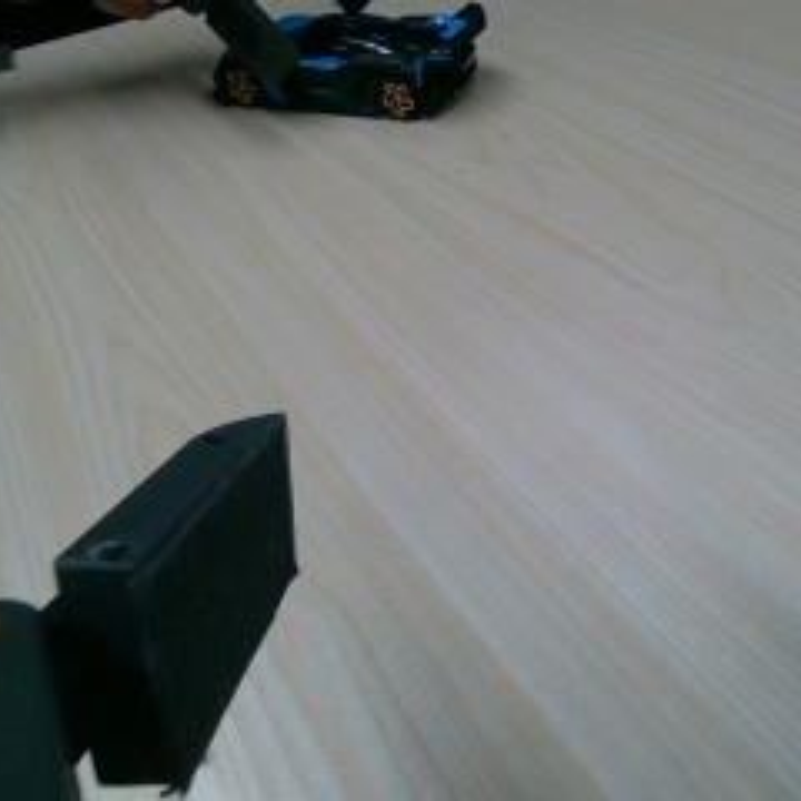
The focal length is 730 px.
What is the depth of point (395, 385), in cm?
22.1
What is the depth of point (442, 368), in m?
0.225
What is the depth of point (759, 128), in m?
0.318
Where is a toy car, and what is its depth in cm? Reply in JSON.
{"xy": [382, 65], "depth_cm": 33.5}
